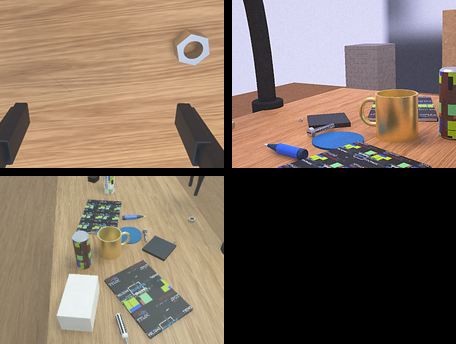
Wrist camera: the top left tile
the nut at (195, 53) distance (gripper tips) (centimetres): 12.4
